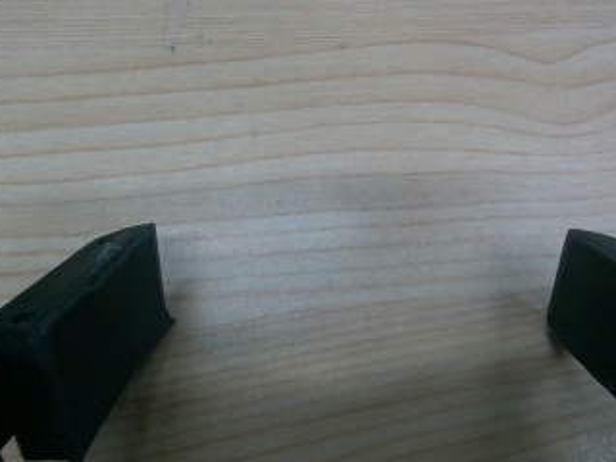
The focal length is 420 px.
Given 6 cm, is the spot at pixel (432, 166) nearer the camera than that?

nope

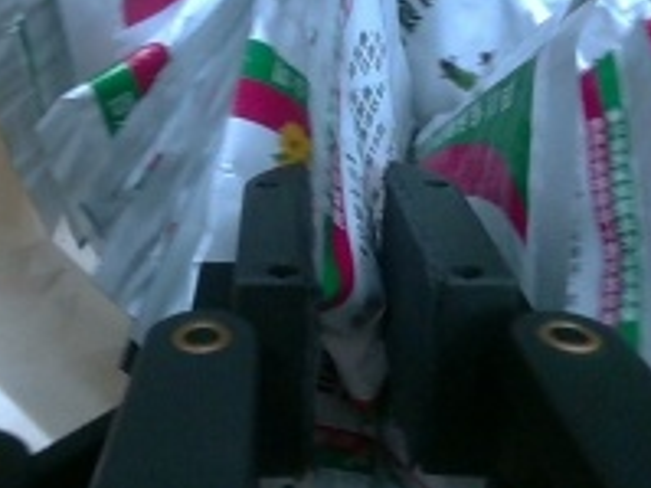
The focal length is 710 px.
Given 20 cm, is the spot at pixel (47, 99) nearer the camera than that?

yep

